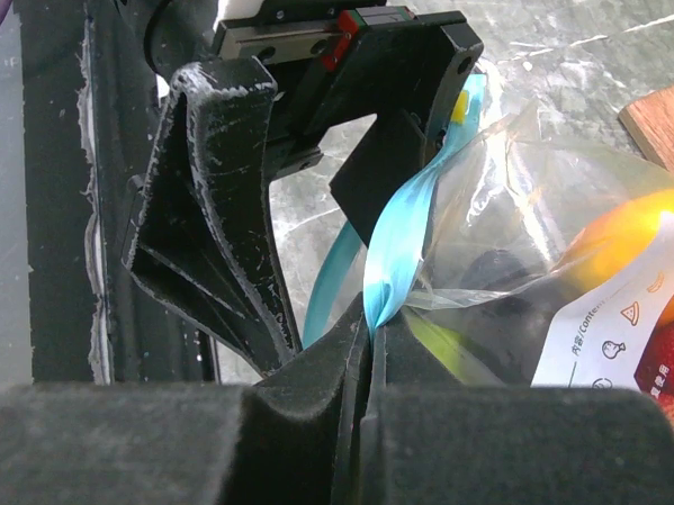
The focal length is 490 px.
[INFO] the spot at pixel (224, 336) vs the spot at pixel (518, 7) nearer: The spot at pixel (224, 336)
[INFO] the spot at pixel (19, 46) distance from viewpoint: 425mm
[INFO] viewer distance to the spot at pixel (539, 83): 332mm
